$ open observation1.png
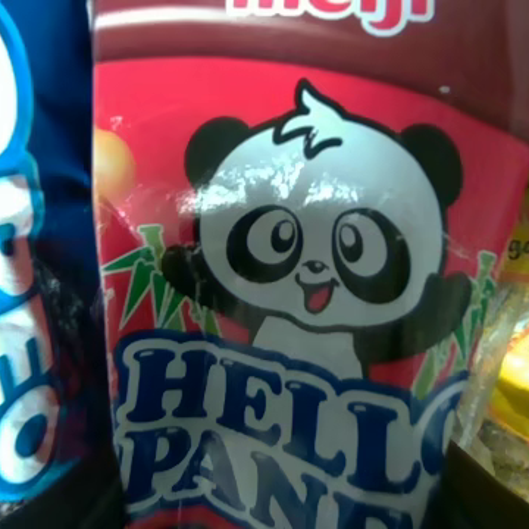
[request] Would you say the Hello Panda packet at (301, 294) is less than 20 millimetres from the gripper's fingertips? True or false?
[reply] false
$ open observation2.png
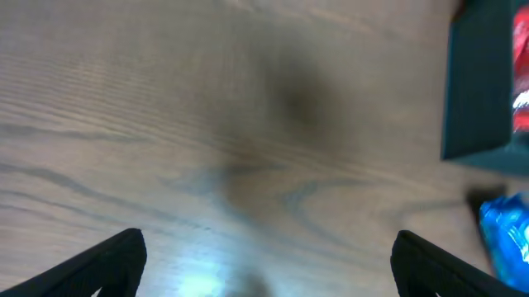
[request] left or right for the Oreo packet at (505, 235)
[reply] right
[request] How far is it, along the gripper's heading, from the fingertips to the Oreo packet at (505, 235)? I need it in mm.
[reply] 119 millimetres
